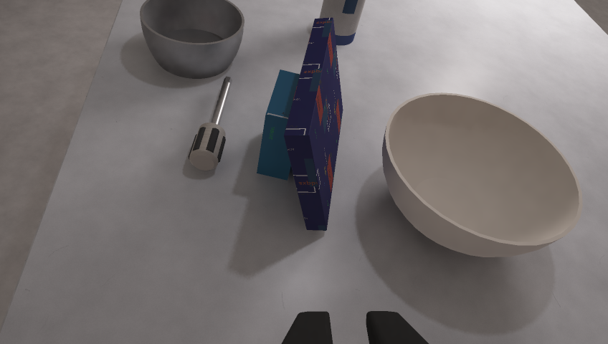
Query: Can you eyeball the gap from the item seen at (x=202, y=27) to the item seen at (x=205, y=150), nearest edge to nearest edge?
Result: 1.7 centimetres
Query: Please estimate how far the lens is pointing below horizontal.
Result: 48°
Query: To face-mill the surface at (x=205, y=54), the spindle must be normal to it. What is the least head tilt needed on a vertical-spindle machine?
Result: 85°
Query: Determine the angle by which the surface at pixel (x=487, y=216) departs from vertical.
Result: 74°
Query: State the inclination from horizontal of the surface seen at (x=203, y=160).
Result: 90°
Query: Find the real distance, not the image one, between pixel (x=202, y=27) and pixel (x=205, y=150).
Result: 22.6 centimetres
